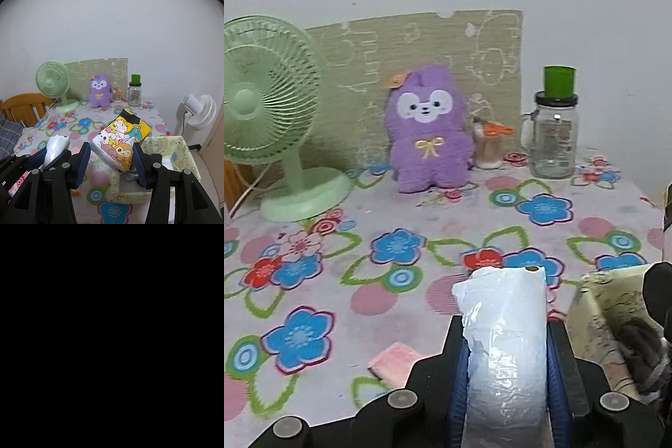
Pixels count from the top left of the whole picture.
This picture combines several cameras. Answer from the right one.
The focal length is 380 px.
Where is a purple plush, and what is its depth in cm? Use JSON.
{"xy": [429, 133], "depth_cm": 57.4}
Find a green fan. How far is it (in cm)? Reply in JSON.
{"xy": [260, 108], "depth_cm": 39.6}
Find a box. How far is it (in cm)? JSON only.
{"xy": [645, 348], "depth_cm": 26.5}
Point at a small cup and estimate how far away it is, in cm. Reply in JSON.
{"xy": [491, 145], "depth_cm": 64.7}
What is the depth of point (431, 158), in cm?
57.8
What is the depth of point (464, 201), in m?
0.570
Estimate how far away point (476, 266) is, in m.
0.440
